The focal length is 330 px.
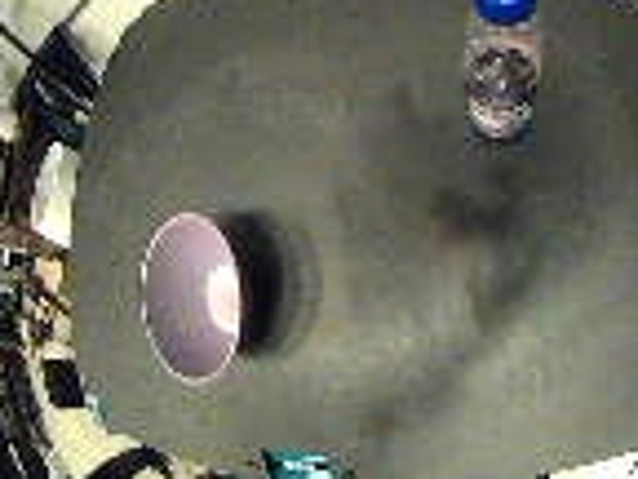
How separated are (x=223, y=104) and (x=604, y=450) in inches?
26.08

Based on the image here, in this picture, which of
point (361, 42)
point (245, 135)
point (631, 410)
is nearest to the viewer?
point (631, 410)

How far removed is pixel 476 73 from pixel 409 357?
279 mm

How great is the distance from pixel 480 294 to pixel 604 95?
0.28 meters

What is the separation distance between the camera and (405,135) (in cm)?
37.9

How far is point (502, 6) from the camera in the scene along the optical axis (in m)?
0.15

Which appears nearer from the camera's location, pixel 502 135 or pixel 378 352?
pixel 502 135

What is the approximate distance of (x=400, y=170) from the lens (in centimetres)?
37.4

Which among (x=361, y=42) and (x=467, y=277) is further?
(x=361, y=42)

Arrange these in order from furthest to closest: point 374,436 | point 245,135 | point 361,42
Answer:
point 245,135
point 361,42
point 374,436

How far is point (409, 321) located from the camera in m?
0.35

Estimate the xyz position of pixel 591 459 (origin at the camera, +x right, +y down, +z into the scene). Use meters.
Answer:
(0.228, 0.244, 0.237)

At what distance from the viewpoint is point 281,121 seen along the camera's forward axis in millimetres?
470

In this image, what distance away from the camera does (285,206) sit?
17.32 inches

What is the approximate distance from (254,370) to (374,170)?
27.5cm

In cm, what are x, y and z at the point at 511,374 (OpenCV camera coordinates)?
(17.0, 14.2, 28.9)

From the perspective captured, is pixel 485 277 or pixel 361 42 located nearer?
pixel 485 277

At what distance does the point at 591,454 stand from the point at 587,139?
351mm

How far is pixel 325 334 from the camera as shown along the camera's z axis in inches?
15.36

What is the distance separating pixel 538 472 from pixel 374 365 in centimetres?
20.2

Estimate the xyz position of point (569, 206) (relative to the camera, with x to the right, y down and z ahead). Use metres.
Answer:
(0.246, -0.029, 0.275)

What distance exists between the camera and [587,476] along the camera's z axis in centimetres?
42.2

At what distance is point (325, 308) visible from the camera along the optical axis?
39.4cm
